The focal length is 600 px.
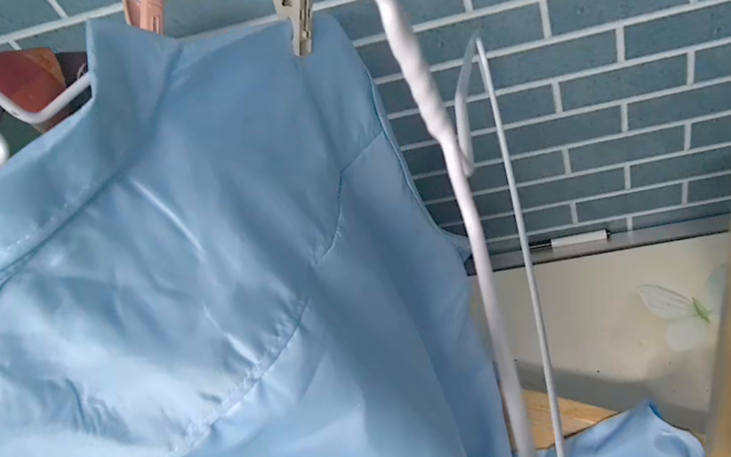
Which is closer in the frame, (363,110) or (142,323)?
(142,323)

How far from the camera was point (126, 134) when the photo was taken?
0.271 meters

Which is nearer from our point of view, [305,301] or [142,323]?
[142,323]

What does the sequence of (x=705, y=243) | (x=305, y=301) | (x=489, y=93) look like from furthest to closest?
(x=705, y=243), (x=489, y=93), (x=305, y=301)

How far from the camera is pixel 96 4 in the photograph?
21.37 inches

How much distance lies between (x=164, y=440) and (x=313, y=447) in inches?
3.20

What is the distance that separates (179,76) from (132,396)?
5.48 inches

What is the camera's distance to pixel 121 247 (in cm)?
27.8

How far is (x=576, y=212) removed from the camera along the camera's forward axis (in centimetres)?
67.1

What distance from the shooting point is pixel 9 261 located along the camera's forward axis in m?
0.244

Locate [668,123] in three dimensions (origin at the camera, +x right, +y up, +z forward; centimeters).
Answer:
(31.0, 10.0, 57.0)

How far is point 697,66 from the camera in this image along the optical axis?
0.521m

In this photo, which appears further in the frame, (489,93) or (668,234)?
(668,234)

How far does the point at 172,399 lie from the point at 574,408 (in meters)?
0.365

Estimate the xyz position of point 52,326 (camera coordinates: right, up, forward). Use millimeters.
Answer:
(-122, -37, 262)

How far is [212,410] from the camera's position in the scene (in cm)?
31.1

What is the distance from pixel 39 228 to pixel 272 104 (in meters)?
0.138

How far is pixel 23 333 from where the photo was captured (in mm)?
256

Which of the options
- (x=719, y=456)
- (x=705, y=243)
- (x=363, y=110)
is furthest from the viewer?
(x=705, y=243)

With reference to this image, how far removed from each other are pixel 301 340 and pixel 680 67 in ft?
1.410

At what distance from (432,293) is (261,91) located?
0.220 m

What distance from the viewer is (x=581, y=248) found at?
68.8cm

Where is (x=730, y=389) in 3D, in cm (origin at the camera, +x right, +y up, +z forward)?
(8.5, -3.5, 13.0)
